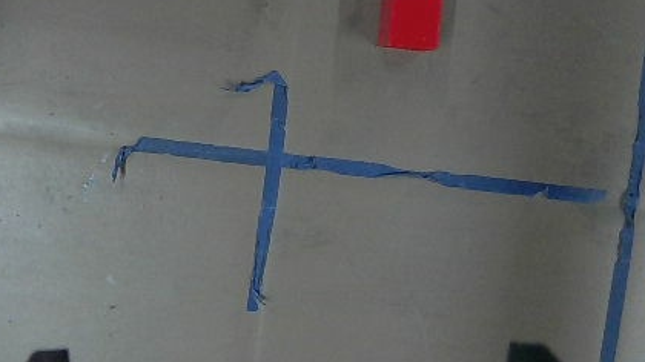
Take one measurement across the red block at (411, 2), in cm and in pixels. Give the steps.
Actual size ≈ 3.6 cm
Edges: (383, 0), (443, 5)
Size in pixels = √((443 - 383)² + (5 - 0)²) = 60 px
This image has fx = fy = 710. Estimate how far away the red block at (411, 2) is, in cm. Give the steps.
Depth = focal length · actual size / size in pixels = 710 · 3.6 / 60 = 42.6 cm
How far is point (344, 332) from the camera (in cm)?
47.3
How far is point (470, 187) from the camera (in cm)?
47.0
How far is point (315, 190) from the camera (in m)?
0.47
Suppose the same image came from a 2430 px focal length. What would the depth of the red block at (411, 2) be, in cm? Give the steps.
Depth = focal length · actual size / size in pixels = 2430 · 3.6 / 60 = 145.8 cm
